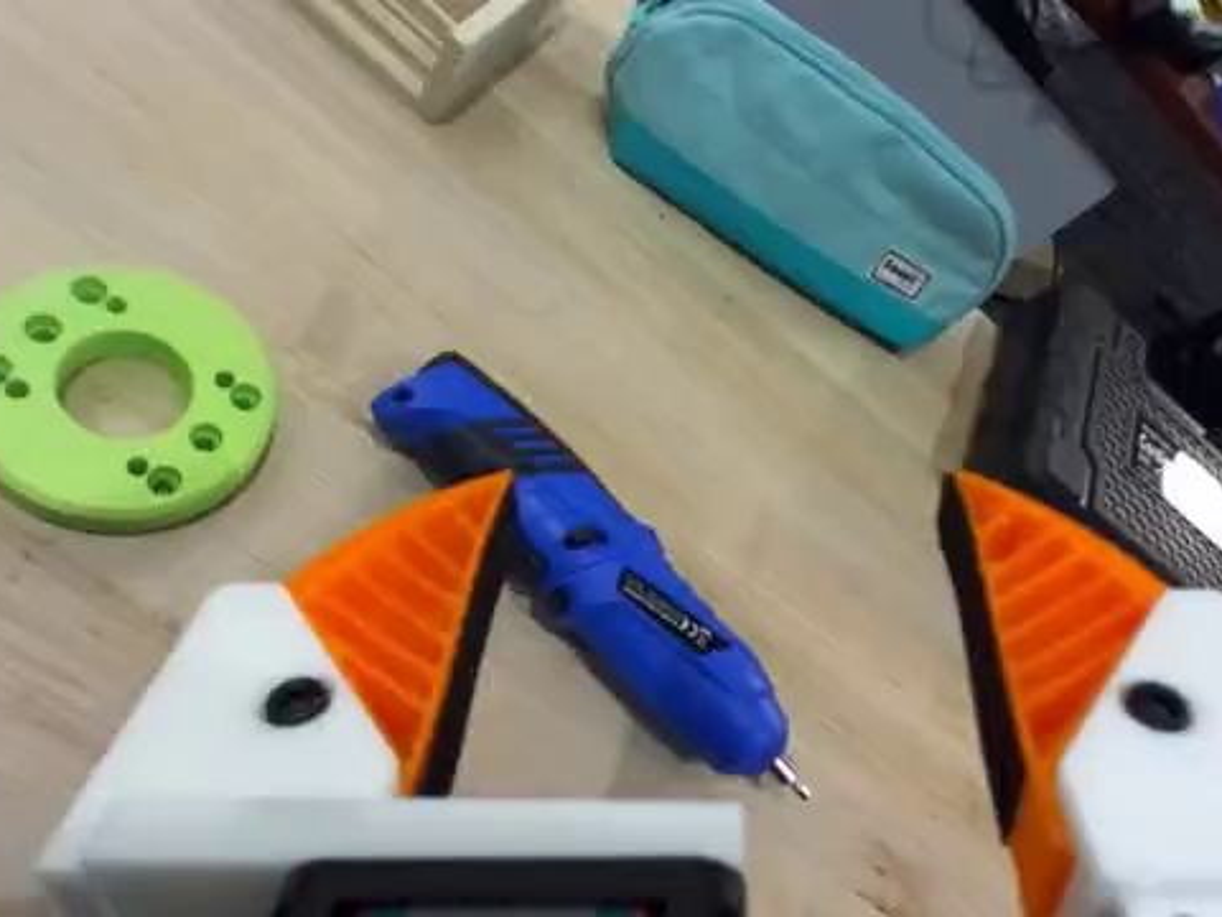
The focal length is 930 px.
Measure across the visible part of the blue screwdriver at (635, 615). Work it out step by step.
Physical span ~ 23.1 cm
Edges: (400, 380), (796, 776)
Span in pixels = sqrt((796 - 400)**2 + (776 - 380)**2) = 560 px
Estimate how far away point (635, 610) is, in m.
0.34
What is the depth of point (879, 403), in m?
0.52
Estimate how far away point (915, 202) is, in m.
0.48
